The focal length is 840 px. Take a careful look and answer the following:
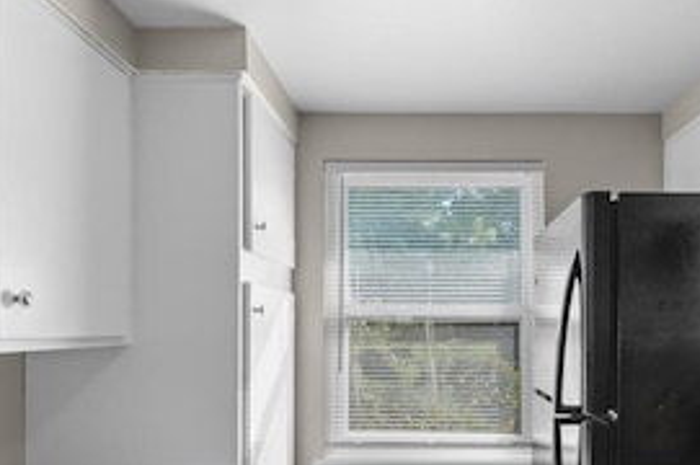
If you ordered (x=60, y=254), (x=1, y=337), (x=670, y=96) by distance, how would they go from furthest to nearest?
1. (x=670, y=96)
2. (x=60, y=254)
3. (x=1, y=337)

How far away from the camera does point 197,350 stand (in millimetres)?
2480

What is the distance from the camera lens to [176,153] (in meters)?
2.55

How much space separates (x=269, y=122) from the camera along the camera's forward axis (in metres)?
2.96

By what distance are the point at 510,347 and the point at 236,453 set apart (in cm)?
140

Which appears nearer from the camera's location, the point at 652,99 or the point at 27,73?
the point at 27,73

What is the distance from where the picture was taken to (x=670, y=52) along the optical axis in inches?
107

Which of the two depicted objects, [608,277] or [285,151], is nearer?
[608,277]

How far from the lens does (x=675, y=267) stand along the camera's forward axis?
1.95 m

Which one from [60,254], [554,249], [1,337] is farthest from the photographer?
[554,249]

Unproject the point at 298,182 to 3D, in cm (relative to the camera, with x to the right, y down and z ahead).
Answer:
(-20, -19, 354)

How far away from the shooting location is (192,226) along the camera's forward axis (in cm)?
252

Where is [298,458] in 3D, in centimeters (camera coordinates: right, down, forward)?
(-20, 91, 334)

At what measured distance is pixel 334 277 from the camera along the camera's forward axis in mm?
3475

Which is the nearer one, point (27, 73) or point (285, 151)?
point (27, 73)

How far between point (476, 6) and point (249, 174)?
2.70ft

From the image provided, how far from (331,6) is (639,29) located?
2.98 feet

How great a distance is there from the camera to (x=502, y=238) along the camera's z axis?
11.4 ft

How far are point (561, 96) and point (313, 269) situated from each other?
119 cm

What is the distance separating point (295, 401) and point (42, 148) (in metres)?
1.72

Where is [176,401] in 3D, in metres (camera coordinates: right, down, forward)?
(-0.49, 0.50, 2.46)

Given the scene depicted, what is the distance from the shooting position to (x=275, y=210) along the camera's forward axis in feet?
9.92

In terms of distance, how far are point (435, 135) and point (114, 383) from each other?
1.68 m
